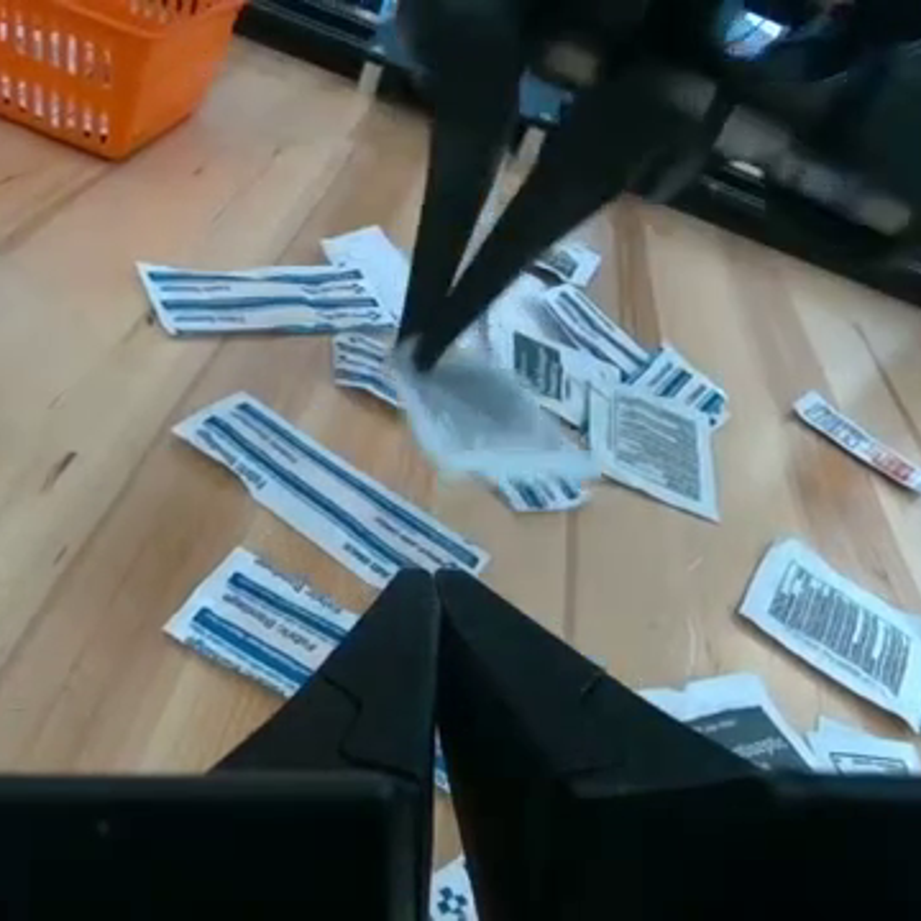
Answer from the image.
(1) Current distance from fingertips to the blue-striped white packet near (374,533)? Reply in plain English.
Solution: The Euclidean distance from the gripper fingertips to the blue-striped white packet near (374,533) is 0.117 m.
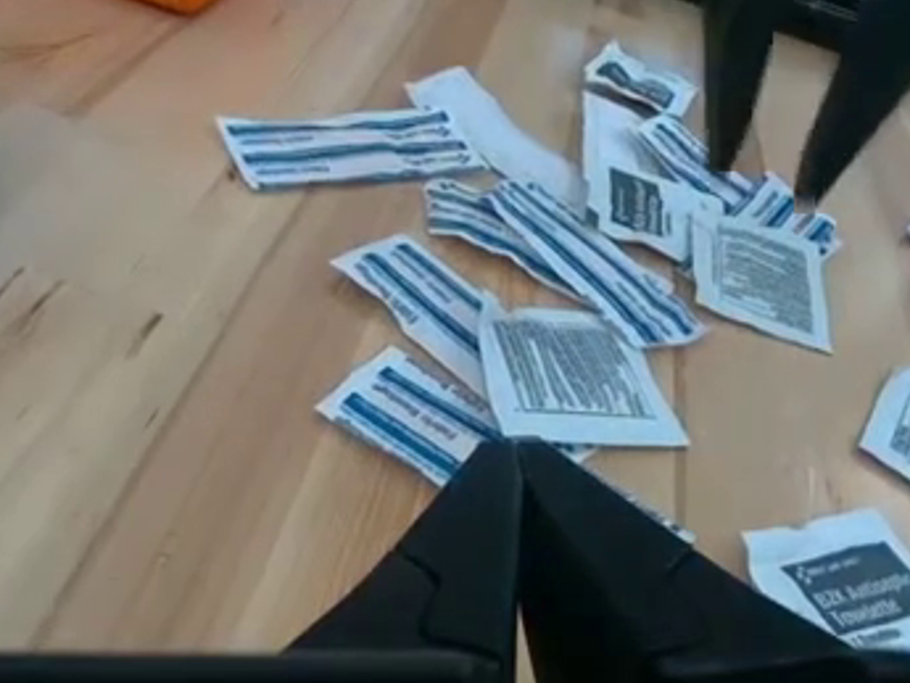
(2) Current distance from fingertips to the blue-striped white packet near (367,146)? Reply in plain English.
Solution: The Euclidean distance from the gripper fingertips to the blue-striped white packet near (367,146) is 0.209 m.
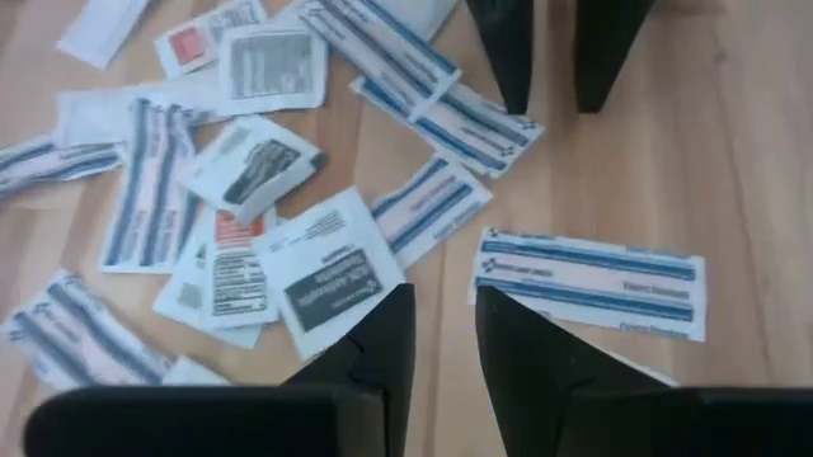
(3) Current distance from fingertips to the blue-striped packet near (614,286)? Reply in plain English.
Solution: The Euclidean distance from the gripper fingertips to the blue-striped packet near (614,286) is 0.091 m.
